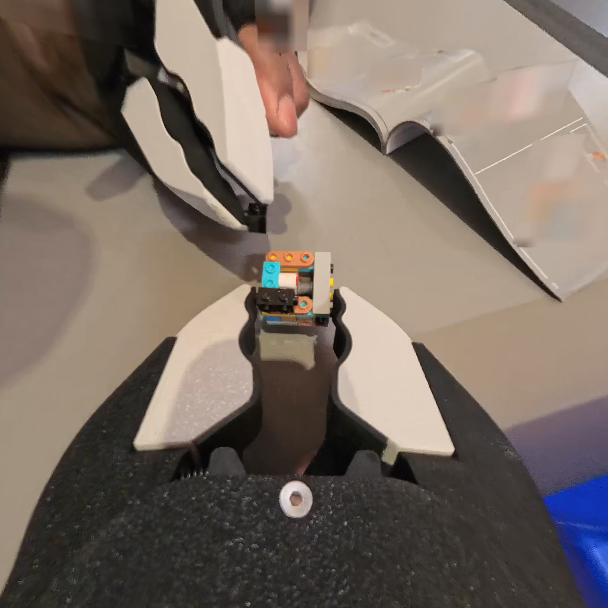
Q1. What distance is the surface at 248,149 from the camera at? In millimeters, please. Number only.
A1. 107

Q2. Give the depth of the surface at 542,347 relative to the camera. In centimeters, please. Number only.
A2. 16.5

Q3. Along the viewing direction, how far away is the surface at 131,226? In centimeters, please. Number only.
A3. 21.4

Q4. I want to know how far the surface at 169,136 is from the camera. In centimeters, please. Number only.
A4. 12.2

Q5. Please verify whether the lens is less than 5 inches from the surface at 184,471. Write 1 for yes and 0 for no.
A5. 1

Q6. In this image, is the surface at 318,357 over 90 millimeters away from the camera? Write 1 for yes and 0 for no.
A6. 1

